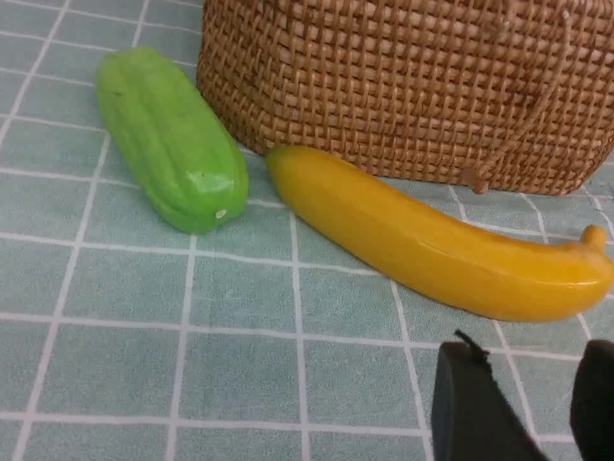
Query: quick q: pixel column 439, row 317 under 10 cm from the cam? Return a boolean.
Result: False
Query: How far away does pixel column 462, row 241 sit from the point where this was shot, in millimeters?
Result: Maybe 253 mm.
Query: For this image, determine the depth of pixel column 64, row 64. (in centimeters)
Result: Roughly 34.7 cm from the viewpoint.
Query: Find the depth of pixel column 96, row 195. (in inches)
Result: That's 10.8 in.
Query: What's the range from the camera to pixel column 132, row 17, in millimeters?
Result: Approximately 404 mm.
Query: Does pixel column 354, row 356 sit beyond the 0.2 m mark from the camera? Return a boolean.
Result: True
